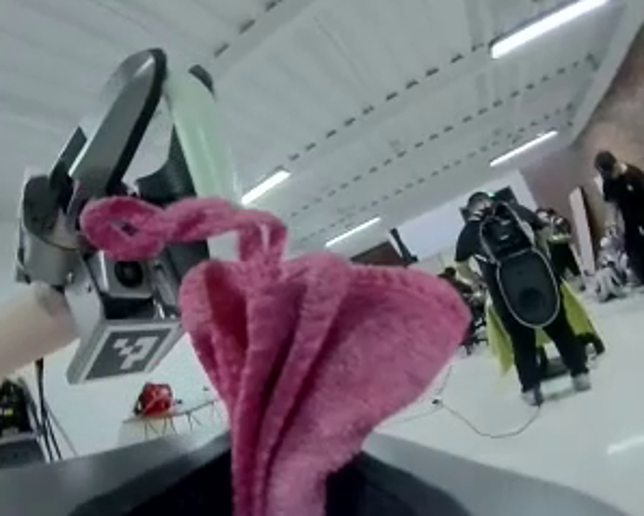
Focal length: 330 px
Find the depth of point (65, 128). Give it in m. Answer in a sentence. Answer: Looking through the camera, point (65, 128) is about 1.90 m away.
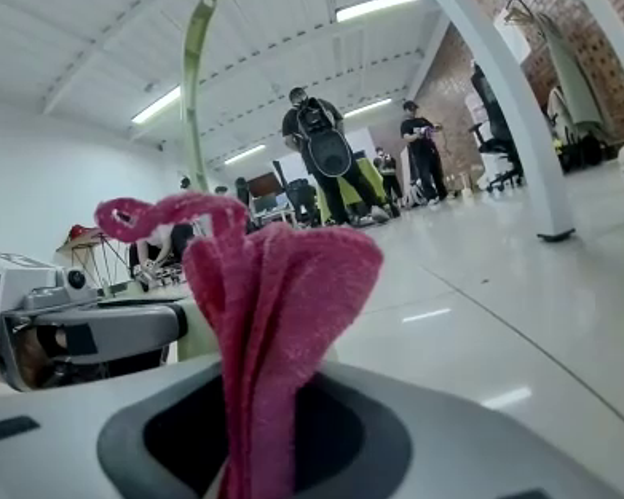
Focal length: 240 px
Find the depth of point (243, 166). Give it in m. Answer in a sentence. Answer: Looking through the camera, point (243, 166) is about 6.23 m away.
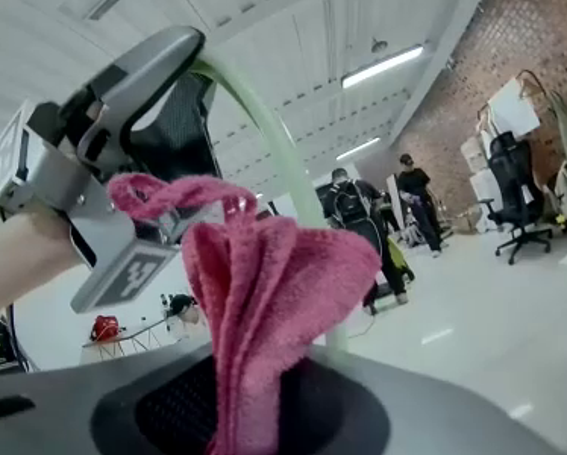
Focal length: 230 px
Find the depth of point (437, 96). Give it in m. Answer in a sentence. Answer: Looking through the camera, point (437, 96) is about 3.33 m away.
